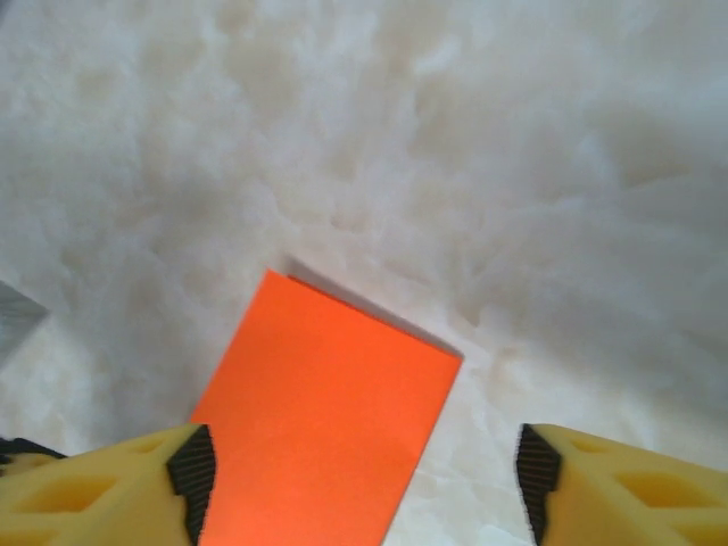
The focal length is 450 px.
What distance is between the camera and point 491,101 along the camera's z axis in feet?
0.638

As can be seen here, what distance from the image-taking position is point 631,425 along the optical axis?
0.484 feet

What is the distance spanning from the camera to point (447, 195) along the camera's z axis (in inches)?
7.67

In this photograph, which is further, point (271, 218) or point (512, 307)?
point (271, 218)

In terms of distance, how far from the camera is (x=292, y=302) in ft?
0.669

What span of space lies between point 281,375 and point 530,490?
13.1 centimetres

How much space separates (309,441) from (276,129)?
166 millimetres

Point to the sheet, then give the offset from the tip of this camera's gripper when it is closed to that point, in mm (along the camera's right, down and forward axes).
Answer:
(330,421), offset (-15, 25, 95)

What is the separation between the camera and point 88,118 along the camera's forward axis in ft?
1.119

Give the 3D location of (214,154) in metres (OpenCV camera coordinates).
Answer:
(-0.090, -0.074, 0.268)

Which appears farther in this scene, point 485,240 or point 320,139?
point 320,139

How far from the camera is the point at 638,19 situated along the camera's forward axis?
6.85 inches

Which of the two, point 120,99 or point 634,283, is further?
point 120,99

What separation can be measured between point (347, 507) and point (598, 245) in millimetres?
141

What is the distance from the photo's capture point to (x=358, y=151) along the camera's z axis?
22.1cm

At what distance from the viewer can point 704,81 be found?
0.523 feet

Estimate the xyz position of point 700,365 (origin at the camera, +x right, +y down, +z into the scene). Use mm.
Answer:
(108, 28, 143)

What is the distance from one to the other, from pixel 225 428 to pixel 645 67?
0.229 m
